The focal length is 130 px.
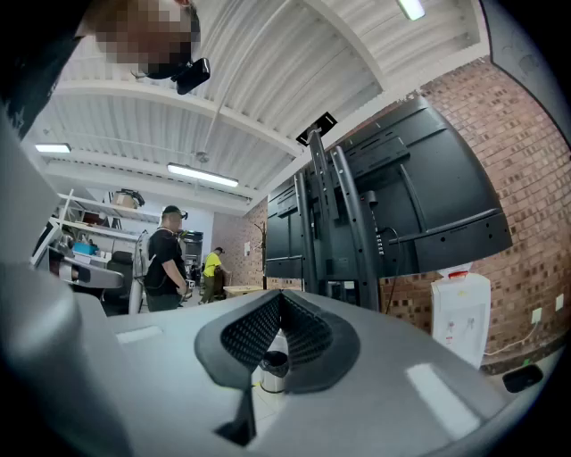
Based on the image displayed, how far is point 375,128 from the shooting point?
475 millimetres

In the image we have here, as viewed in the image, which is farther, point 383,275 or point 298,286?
point 298,286

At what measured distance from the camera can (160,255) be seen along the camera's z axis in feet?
2.668

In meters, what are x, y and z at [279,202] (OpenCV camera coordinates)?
(-0.023, -0.133, 0.776)

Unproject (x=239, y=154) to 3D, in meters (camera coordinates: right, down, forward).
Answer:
(-0.730, -1.165, 2.041)

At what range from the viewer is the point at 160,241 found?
0.857 m

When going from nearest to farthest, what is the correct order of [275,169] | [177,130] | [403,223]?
[403,223]
[177,130]
[275,169]

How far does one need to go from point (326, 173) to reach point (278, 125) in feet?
5.187

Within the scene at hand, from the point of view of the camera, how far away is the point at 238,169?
2.367 meters

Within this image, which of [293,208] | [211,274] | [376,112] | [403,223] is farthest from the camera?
[211,274]

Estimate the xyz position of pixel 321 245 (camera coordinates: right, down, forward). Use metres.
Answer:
(0.155, 0.085, 0.536)

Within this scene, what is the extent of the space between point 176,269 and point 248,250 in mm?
1956

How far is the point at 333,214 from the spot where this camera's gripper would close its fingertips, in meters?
0.435

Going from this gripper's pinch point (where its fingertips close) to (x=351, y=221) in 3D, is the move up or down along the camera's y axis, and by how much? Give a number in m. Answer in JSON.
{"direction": "up", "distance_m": 0.063}

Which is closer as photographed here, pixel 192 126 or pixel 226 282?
pixel 192 126

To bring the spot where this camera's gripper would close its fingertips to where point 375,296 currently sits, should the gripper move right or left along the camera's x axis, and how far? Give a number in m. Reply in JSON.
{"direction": "right", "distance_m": 0.258}

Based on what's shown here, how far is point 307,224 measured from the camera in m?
0.538

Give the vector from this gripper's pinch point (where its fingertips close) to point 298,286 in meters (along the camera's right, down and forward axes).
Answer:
(0.184, 0.676, 1.427)

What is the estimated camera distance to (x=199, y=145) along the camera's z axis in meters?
1.718

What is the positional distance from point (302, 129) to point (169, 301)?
2512 mm

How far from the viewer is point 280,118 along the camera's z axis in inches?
58.84

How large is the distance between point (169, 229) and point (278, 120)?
181.2 centimetres

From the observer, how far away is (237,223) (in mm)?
3670

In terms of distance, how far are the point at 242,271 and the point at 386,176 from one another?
10.300 ft

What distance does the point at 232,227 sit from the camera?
13.136 ft

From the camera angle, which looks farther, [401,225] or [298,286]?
[298,286]

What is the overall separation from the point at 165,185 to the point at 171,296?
8.019 ft
